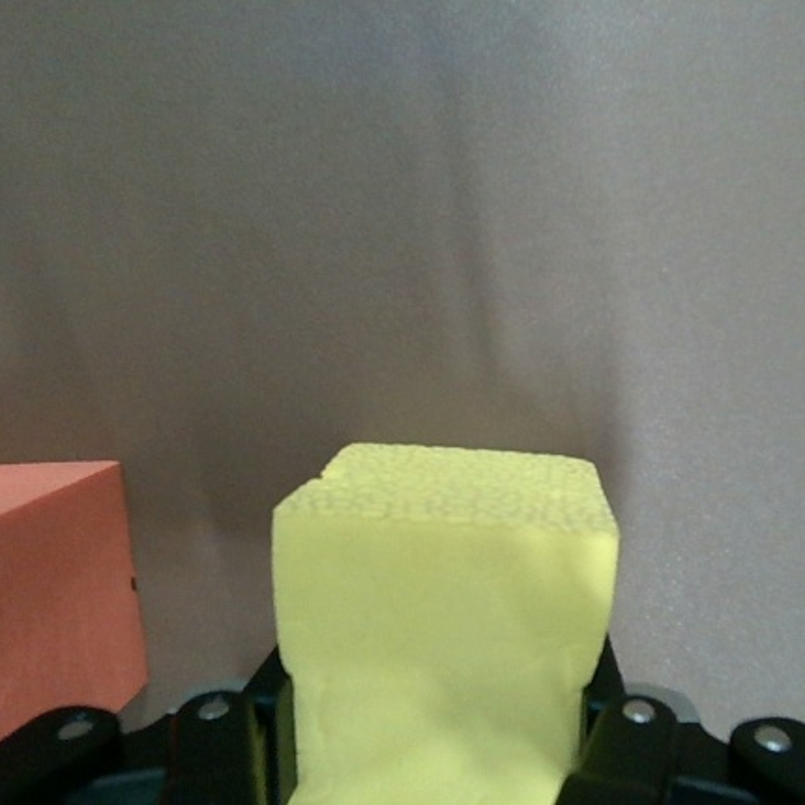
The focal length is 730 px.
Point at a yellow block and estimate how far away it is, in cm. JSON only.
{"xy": [446, 575], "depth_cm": 11.8}
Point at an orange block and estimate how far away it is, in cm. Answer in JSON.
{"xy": [14, 588], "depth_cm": 13.8}
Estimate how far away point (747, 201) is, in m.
0.168
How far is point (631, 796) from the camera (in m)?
0.088
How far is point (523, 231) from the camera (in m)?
0.169
